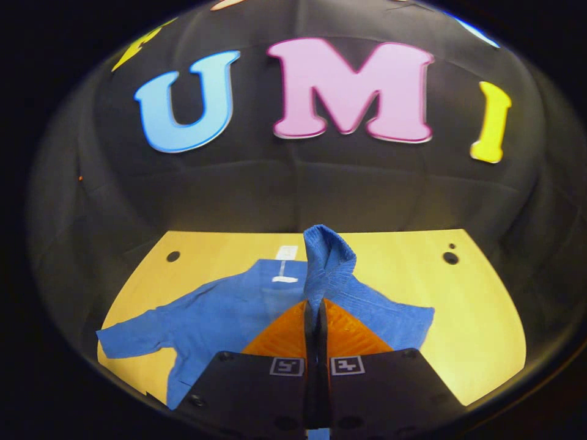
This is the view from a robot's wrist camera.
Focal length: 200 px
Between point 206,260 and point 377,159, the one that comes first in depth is point 377,159.
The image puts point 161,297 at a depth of 40 centimeters.
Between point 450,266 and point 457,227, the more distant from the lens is point 457,227.
